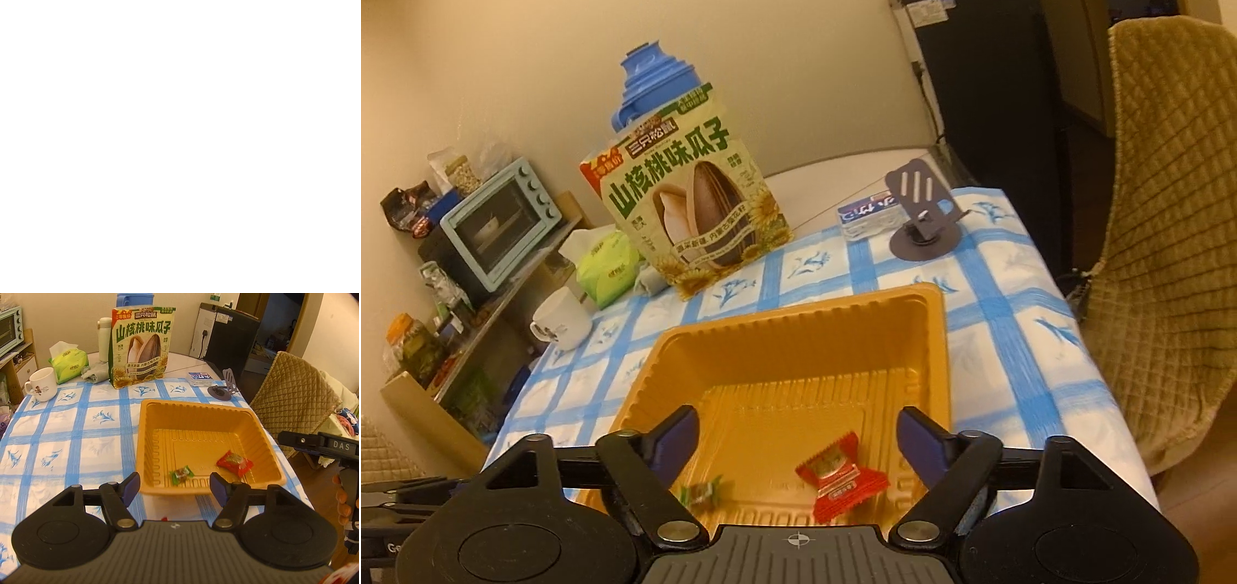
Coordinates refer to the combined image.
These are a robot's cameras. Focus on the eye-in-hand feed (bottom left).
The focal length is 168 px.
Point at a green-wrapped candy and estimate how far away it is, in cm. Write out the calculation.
Position in the image: (181, 473)
Opposite edges: (171, 479), (191, 471)
Size in the image = √((191 - 171)² + (479 - 471)²) = 22 px
Real size ≈ 4.1 cm
Depth = focal length · real size / size in the image = 168 · 4.1 / 22 = 31.3 cm
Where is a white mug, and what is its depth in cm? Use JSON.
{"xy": [41, 385], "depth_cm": 34.9}
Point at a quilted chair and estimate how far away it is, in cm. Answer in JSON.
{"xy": [294, 398], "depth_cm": 67.7}
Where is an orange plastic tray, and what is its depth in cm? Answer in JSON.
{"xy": [202, 411], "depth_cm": 37.9}
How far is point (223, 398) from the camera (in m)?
0.539
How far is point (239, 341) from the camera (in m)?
0.838
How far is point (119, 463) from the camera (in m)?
0.311
